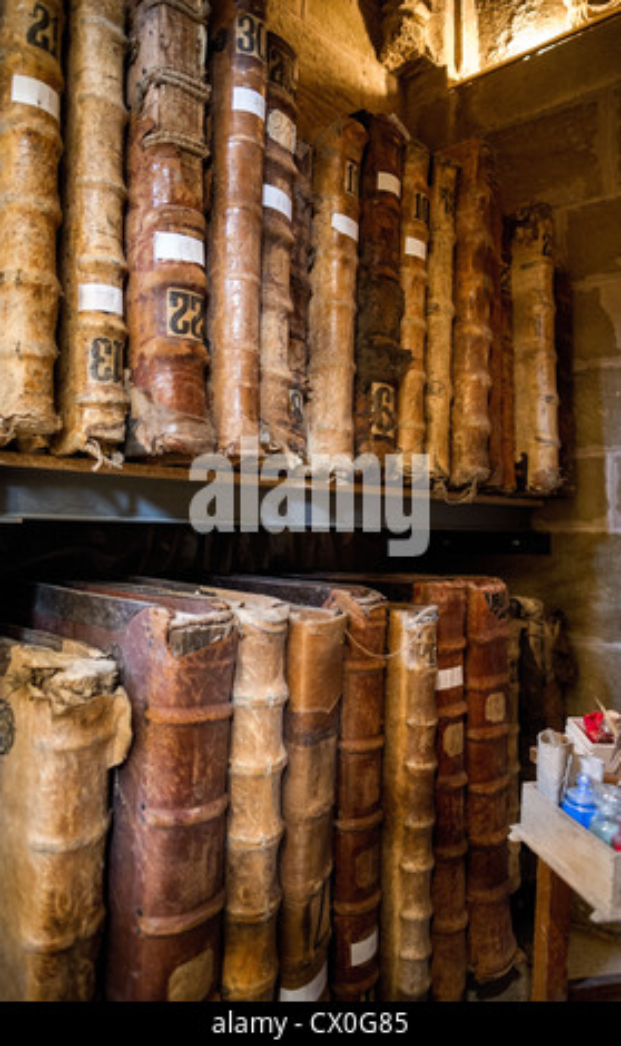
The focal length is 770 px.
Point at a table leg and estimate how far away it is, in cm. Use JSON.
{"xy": [550, 935], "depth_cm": 87.6}
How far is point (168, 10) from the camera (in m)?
0.824
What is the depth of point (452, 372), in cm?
118.3
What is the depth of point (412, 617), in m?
0.983
